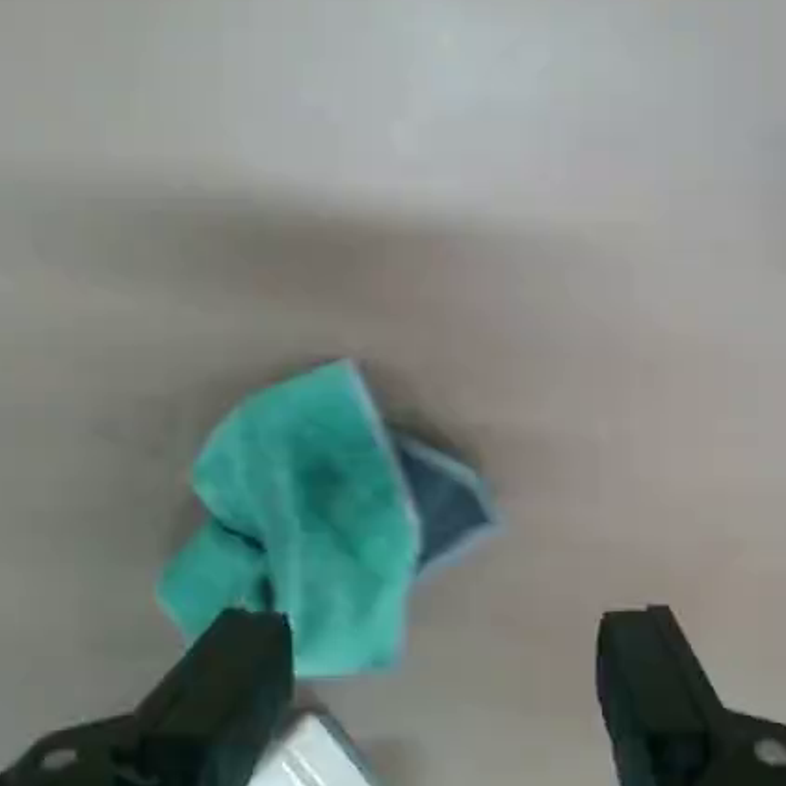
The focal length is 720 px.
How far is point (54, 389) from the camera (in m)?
0.283
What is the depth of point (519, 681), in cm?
35.9
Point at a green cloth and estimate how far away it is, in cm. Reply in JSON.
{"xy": [311, 536], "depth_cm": 27.9}
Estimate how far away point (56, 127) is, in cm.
25.4
